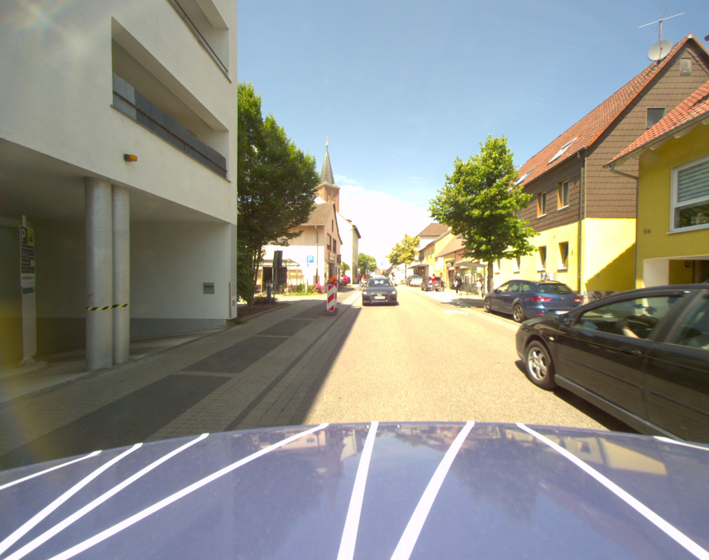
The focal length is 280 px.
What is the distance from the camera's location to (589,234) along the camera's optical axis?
37.4 feet

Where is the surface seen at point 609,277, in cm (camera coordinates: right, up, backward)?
(1094, 9, -1132)

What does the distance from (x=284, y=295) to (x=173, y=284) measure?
13.8 m

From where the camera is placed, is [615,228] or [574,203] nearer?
[615,228]

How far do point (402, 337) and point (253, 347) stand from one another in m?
3.71

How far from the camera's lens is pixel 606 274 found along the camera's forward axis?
11.3m

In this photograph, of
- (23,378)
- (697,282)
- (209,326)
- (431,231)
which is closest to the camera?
(23,378)

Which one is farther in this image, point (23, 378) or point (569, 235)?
point (569, 235)

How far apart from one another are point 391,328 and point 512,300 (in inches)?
178

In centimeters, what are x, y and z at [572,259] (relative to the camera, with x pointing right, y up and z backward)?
(1002, 91, -1223)

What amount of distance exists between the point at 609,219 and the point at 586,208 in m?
1.06

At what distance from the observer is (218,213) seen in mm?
7628

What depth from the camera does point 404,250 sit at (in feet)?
180

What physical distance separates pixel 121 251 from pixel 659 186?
1412 cm

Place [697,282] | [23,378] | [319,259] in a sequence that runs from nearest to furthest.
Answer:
[23,378] → [697,282] → [319,259]

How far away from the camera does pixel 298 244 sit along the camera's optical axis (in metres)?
23.2

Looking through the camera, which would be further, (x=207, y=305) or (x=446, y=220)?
(x=446, y=220)

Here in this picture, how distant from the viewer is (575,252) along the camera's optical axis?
12.1 metres

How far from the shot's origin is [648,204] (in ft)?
28.2

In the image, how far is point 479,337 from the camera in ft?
25.0

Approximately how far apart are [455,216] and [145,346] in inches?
482

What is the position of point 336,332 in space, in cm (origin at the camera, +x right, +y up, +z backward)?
(-50, -157, -855)

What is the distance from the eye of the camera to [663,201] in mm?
8103
